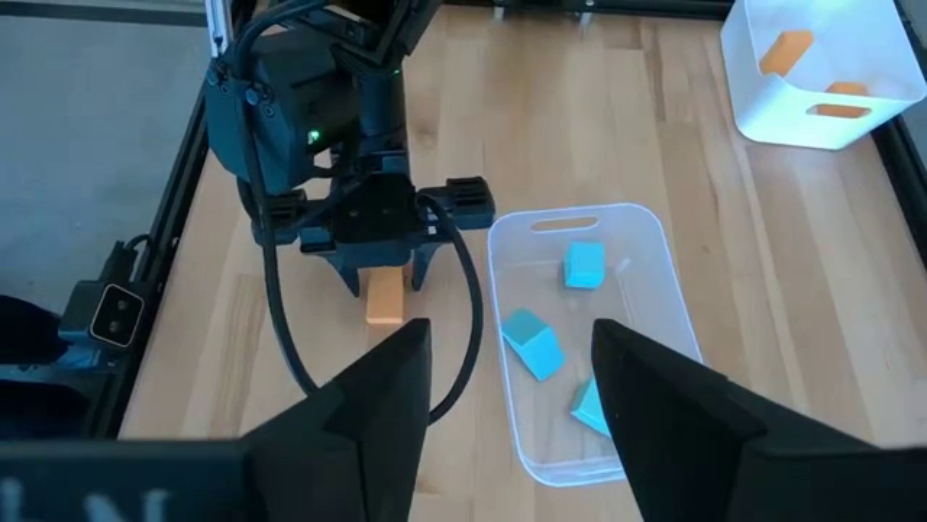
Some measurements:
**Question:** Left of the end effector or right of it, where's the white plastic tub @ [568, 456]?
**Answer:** From the hand's current position, the white plastic tub @ [568, 456] is to the right.

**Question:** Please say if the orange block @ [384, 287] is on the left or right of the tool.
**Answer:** Relative to my fingers, the orange block @ [384, 287] is on my left.

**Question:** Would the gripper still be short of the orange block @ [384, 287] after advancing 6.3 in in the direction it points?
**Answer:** yes

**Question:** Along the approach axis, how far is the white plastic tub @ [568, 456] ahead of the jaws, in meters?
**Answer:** The along-axis distance from the fingertips to the white plastic tub @ [568, 456] works out to 0.198 m.

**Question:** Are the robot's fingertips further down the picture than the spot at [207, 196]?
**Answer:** Yes.

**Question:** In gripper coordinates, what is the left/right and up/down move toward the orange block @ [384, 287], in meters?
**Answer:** The alignment correction needed for the orange block @ [384, 287] in the gripper's own frame is 0.079 m left and 0.116 m down.

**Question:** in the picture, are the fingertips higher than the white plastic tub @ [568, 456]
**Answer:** Yes.

